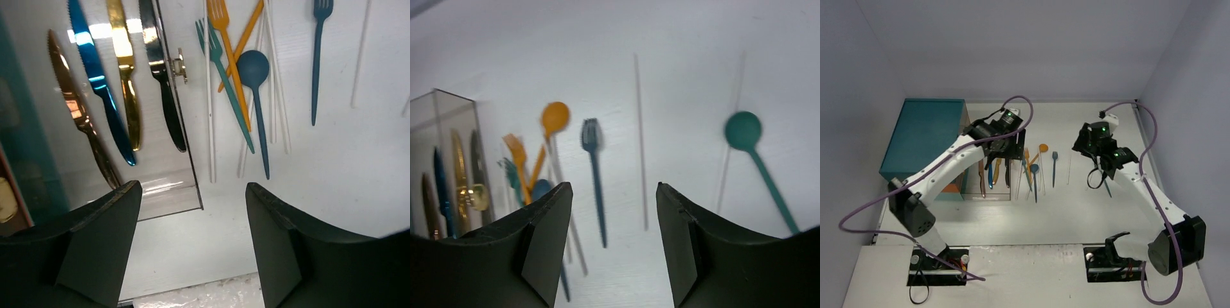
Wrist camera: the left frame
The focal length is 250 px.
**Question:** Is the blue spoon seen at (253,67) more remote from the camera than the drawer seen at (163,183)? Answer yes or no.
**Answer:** No.

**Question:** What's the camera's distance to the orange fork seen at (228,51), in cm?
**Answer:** 30.3 centimeters.

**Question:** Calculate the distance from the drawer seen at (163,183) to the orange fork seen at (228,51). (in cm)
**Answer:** 19.2 centimeters.

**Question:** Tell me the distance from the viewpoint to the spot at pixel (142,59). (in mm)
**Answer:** 306 millimeters.

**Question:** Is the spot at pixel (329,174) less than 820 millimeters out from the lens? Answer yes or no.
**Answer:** Yes.

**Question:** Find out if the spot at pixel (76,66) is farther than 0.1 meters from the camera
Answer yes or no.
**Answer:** Yes.

